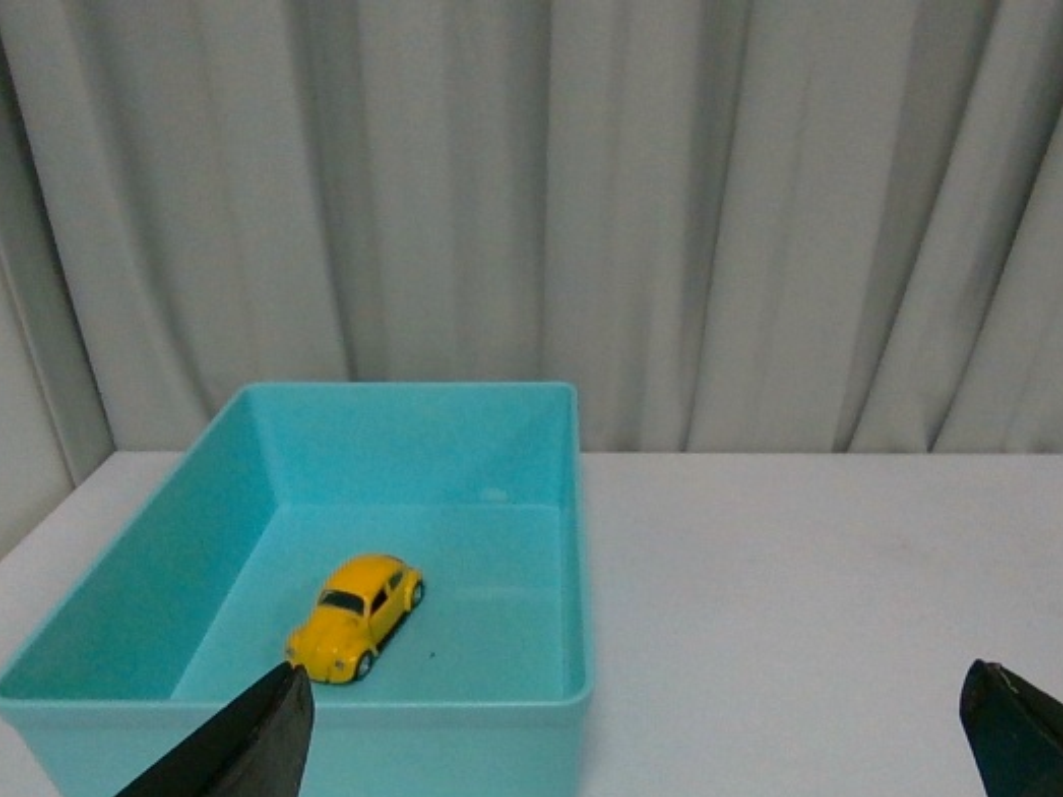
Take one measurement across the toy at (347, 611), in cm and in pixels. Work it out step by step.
Real size ~ 4.5 cm
Edges: (321, 592), (385, 639)
Size in pixels = sqrt((385 - 321)**2 + (639 - 592)**2) = 79 px
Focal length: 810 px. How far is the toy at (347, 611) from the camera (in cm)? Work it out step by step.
Distance = focal length * real size / size in pixels = 810 * 4.5 / 79 = 46.1 cm
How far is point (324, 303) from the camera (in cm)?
59.1
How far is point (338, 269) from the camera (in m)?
0.598
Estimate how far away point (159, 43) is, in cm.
51.7
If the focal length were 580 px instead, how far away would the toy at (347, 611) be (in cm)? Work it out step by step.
Distance = focal length * real size / size in pixels = 580 * 4.5 / 79 = 33.0 cm
